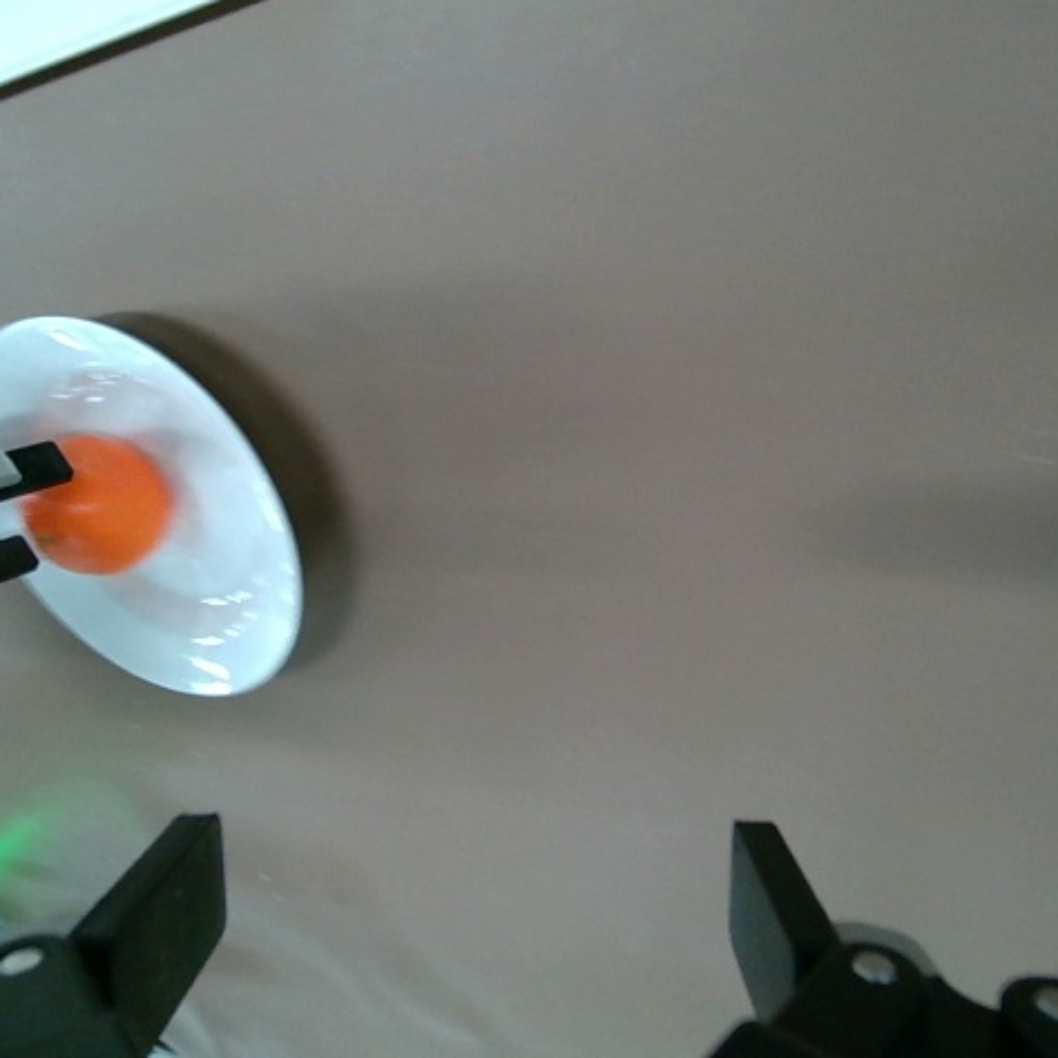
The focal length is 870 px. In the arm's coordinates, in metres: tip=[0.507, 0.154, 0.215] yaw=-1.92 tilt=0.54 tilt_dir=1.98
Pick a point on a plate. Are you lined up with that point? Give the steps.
Plate: at (202, 601)
Where the gripper would land: (728, 440)
Offset right in the picture: about -0.289 m
Offset up in the picture: about -0.138 m
Picture right, in the arm's axes = (cos(yaw), sin(yaw)) = (cos(-1.92), sin(-1.92)) = (-0.342, -0.940)
Picture up, in the arm's axes = (-sin(yaw), cos(yaw)) = (0.940, -0.342)
Move = offset right * picture right + offset up * picture up = -0.289 * (-0.342, -0.940) + (-0.138) * (0.940, -0.342) = (-0.031, 0.319) m
Target = tip + move = (0.507, 0.154) + (-0.031, 0.319) = (0.476, 0.473) m
Distance to move = sqrt((-0.031)^2 + 0.319^2) = 0.321 m
Lined up (within 0.02 m)? 0.321 >= 0.02, so no
